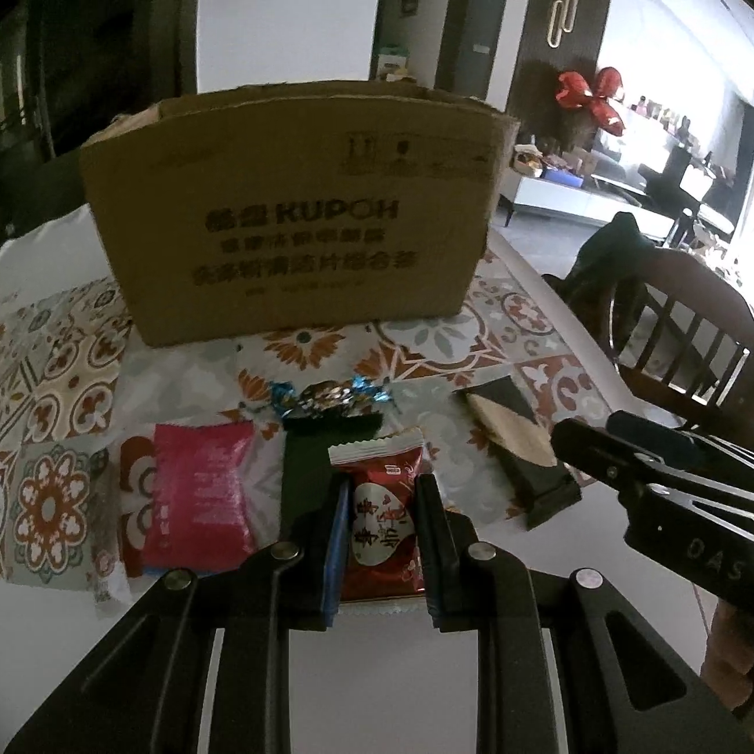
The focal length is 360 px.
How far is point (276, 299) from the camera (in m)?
0.208
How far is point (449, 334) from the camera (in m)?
0.248
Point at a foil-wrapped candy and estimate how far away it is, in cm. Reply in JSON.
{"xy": [323, 399], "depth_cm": 18.6}
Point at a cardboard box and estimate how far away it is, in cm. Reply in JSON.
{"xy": [326, 202], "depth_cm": 16.1}
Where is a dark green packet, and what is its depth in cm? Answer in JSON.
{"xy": [307, 470], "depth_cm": 16.5}
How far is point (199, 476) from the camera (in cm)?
14.7
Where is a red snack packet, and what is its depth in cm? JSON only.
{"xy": [384, 566], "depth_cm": 10.3}
